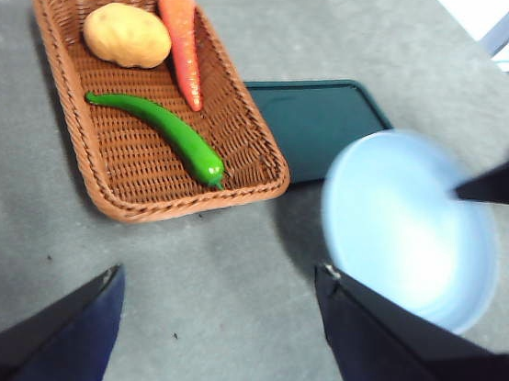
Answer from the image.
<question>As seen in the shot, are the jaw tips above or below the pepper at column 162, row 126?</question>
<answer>below</answer>
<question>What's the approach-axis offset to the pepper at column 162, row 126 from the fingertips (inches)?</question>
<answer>12.1</answer>
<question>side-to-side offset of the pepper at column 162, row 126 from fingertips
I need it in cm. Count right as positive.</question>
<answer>-6.1</answer>
